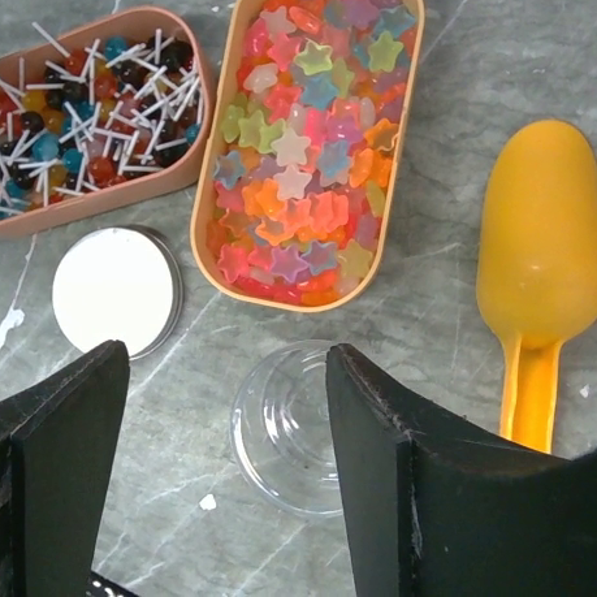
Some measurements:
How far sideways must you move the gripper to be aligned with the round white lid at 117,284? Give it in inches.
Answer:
My estimate is 3 inches to the left.
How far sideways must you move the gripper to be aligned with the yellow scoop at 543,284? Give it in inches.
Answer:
My estimate is 6 inches to the right.
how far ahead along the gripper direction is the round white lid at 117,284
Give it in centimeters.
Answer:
Around 14 centimeters forward.
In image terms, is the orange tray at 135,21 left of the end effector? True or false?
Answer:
true
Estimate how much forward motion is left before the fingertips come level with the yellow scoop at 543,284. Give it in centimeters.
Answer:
9 centimeters forward.
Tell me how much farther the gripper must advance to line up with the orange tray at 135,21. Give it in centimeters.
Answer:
25 centimeters more.
